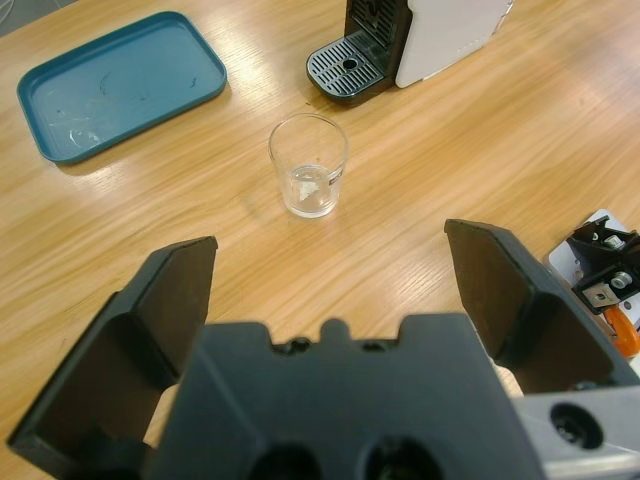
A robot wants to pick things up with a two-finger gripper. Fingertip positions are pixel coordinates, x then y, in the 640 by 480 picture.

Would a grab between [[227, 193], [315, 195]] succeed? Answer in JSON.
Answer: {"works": false, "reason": "finger_hits_object"}

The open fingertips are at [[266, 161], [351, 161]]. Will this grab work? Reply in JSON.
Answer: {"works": true}

